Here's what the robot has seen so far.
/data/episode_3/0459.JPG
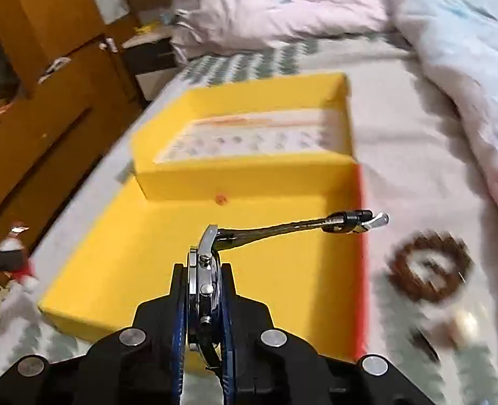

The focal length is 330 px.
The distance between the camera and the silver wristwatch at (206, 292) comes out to 10 cm.
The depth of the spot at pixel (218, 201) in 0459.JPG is 46 cm.
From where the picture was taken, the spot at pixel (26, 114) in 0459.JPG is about 90 cm away.
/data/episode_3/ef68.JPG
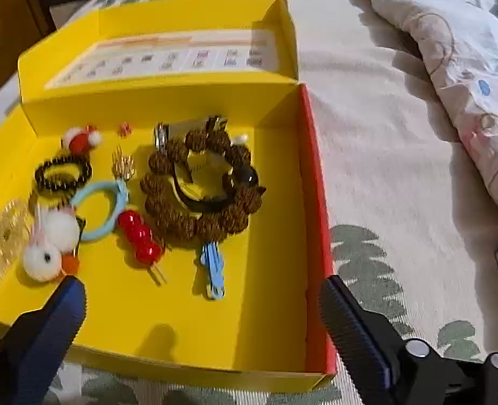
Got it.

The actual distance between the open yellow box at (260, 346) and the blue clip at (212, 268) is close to 6 cm.
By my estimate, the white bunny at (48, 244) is 20 cm from the camera.
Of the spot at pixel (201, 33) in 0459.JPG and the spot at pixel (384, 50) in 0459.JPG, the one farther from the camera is the spot at pixel (201, 33) in 0459.JPG.
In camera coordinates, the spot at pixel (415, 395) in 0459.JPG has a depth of 6 cm.
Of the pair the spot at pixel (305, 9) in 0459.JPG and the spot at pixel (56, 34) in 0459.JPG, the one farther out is the spot at pixel (56, 34) in 0459.JPG.
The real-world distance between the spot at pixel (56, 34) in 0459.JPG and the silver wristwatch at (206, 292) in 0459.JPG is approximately 155 cm.
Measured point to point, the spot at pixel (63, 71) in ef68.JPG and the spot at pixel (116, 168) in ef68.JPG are 20 cm apart.
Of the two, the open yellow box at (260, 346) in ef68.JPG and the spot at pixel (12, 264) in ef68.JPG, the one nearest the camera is the open yellow box at (260, 346) in ef68.JPG.
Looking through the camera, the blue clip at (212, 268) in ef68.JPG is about 21 cm away.
